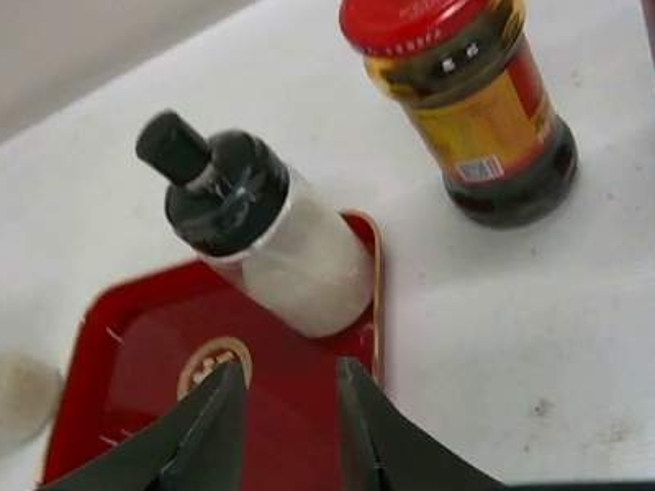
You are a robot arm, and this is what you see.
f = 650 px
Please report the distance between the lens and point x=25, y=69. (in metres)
0.738m
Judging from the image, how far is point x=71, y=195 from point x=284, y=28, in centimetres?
25.1cm
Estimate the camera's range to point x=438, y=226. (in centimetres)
35.7cm
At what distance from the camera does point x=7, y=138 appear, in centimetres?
82.9cm
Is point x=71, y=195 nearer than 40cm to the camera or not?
no
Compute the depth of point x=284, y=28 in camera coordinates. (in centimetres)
55.7cm
